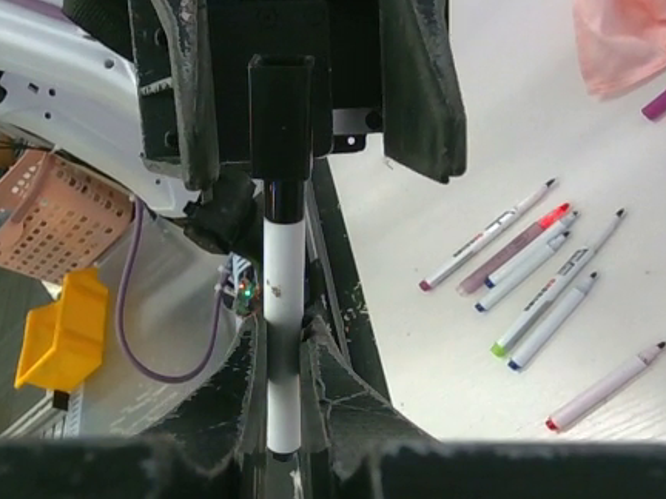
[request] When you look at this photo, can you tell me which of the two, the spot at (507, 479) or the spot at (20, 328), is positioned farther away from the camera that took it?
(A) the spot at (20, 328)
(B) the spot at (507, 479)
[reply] A
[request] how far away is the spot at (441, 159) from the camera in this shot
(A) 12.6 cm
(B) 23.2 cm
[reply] A
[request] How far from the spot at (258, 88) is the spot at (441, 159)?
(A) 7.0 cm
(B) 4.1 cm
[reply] B
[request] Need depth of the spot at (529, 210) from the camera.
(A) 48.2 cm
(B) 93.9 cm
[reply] A
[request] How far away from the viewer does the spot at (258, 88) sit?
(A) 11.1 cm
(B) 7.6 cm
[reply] A
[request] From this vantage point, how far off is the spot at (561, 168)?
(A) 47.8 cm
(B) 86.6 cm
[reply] A
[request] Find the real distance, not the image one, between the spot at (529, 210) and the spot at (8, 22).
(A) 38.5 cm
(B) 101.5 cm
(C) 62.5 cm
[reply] A
